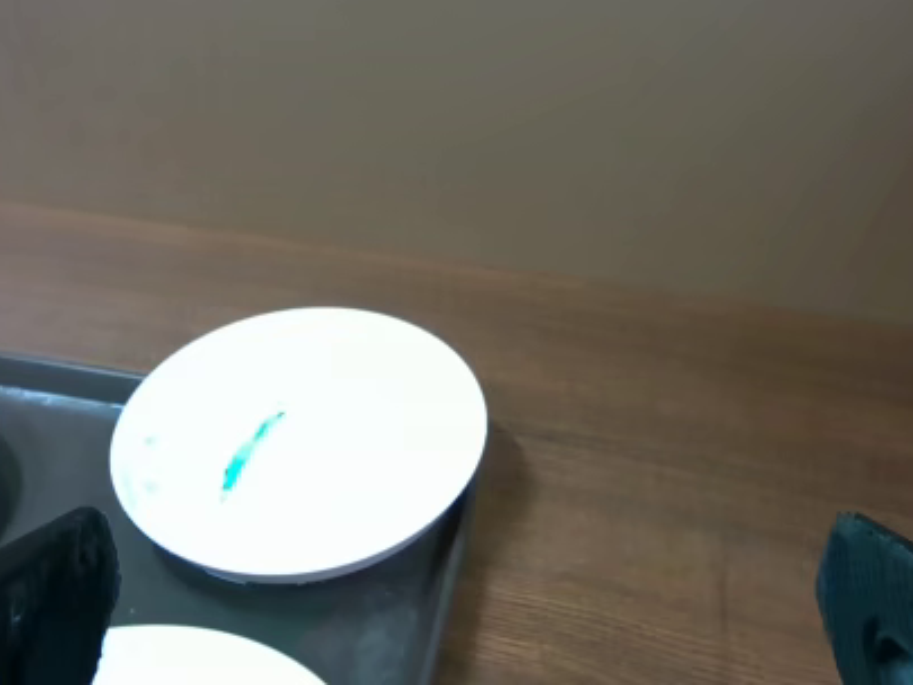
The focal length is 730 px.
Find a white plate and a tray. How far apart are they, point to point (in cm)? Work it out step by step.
White plate: pixel (328, 379), depth ≈ 41.8 cm
Tray: pixel (357, 625), depth ≈ 29.7 cm
Offset across the image ≈ 9.0 cm
Depth offset = 41.8 − 29.7 = 12.1 cm
Total distance = √(offset across the image² + depth offset²) = √(9.0² + 12.1²) = 15.1 cm
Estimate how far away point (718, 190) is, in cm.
57.2
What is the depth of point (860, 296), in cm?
58.8
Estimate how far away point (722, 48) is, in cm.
52.7
